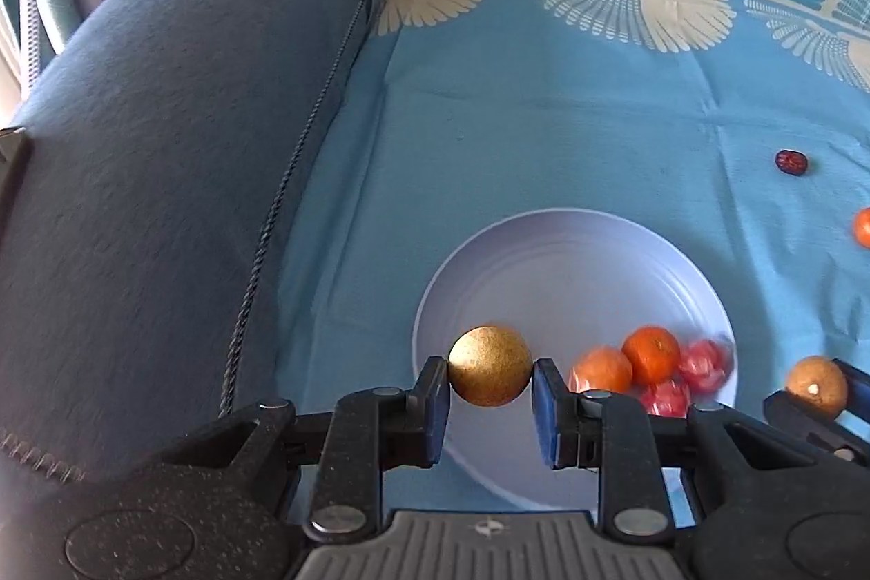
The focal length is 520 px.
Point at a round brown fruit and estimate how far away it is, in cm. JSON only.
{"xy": [489, 366], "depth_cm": 13.6}
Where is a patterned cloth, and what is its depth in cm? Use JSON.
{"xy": [578, 117], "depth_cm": 42.8}
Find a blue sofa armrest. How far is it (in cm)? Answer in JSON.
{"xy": [163, 172], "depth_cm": 21.6}
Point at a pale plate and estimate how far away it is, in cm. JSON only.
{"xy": [564, 268], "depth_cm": 33.4}
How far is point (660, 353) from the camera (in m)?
0.283
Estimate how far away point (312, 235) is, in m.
0.345
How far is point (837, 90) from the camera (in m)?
0.480
